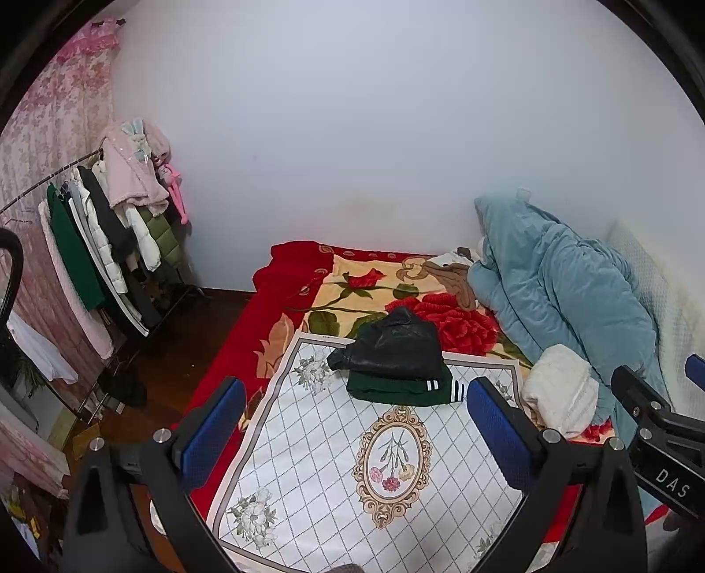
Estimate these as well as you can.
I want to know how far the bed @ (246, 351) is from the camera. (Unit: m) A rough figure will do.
0.89 metres
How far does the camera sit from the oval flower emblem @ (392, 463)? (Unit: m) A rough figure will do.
0.60 metres
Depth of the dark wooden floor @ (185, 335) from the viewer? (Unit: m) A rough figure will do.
1.55 metres
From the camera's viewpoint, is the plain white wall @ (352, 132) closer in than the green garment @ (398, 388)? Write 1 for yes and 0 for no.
0
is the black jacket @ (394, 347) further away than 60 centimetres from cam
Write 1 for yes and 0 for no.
1
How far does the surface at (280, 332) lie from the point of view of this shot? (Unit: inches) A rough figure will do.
38 inches
